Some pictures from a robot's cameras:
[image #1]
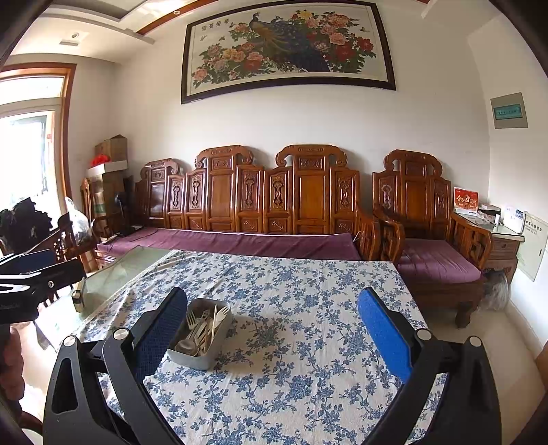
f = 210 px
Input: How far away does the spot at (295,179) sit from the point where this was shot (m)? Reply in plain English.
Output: Seen from the camera, the spot at (295,179) lies at a depth of 1.50 m.
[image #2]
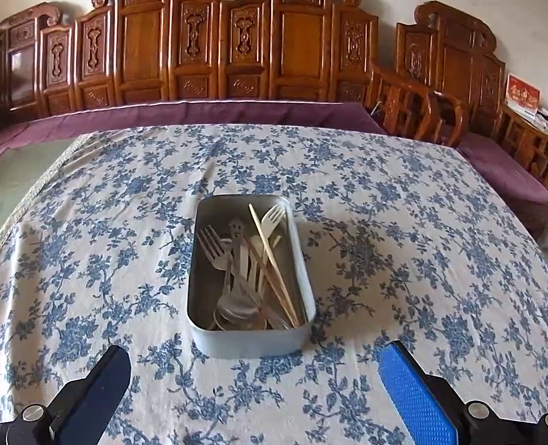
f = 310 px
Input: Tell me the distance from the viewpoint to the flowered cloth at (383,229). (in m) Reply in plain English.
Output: The z-distance from the camera to the flowered cloth at (383,229) is 0.47 m.
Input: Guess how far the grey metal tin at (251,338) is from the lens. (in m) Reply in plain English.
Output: In camera coordinates, the grey metal tin at (251,338) has a depth of 0.26 m.
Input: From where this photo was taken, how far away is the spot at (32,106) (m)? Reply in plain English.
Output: From where the picture was taken, the spot at (32,106) is about 1.17 m away.
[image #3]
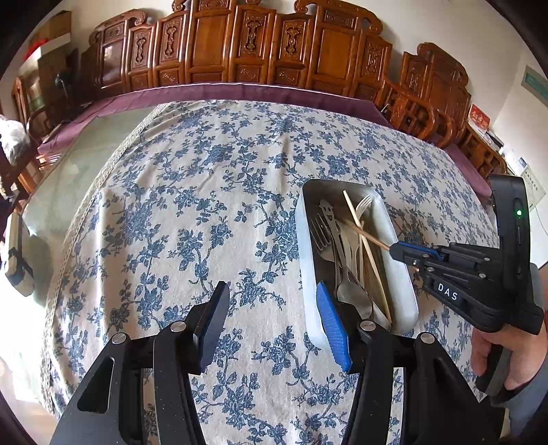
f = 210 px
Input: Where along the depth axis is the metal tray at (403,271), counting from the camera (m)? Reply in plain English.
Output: In this image, the depth of the metal tray at (403,271) is roughly 0.22 m.
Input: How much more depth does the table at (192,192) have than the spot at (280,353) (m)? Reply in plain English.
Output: The range offset of the table at (192,192) beyond the spot at (280,353) is 0.10 m.
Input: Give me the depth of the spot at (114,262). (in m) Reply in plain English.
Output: The spot at (114,262) lies at roughly 0.22 m from the camera.
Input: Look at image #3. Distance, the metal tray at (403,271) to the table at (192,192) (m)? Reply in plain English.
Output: From the metal tray at (403,271) to the table at (192,192) it is 0.31 m.
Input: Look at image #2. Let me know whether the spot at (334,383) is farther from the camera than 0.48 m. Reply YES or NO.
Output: NO.
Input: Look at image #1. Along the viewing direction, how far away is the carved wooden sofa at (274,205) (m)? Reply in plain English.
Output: The depth of the carved wooden sofa at (274,205) is 1.55 m.
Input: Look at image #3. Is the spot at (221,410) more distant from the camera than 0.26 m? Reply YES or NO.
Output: NO.
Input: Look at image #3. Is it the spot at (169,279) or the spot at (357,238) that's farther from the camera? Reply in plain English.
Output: Of the spot at (169,279) and the spot at (357,238), the one farther from the camera is the spot at (357,238).
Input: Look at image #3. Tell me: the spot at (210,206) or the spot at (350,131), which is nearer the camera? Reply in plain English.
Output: Comparing the spot at (210,206) with the spot at (350,131), the nearer to the camera is the spot at (210,206).
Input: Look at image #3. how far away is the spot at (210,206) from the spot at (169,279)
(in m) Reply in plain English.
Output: As the crow flies, the spot at (169,279) to the spot at (210,206) is 0.12 m.
